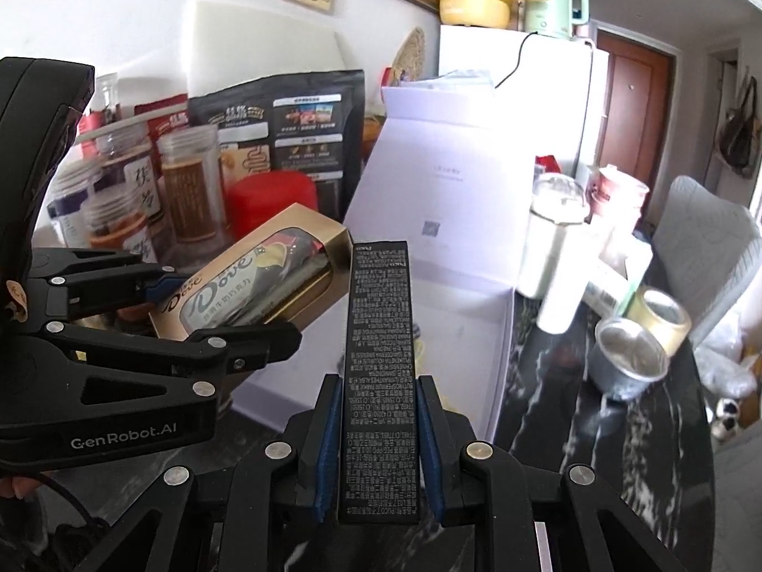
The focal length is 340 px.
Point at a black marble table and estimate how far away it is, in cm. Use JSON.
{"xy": [647, 449], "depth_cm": 23.8}
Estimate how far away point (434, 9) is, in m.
0.818
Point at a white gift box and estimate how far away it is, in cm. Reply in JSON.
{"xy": [459, 316], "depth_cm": 40.1}
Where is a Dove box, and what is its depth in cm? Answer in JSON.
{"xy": [253, 282], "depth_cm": 13.8}
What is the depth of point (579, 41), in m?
0.672
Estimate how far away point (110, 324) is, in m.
0.253
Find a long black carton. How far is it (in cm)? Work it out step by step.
Location: (381, 360)
Endpoints: (343, 383), (416, 383)
Size in pixels = 416 - 343 = 73 px
Physical size ~ 2.5 cm
Depth = focal length * physical size / size in pixels = 340 * 2.5 / 73 = 11.6 cm
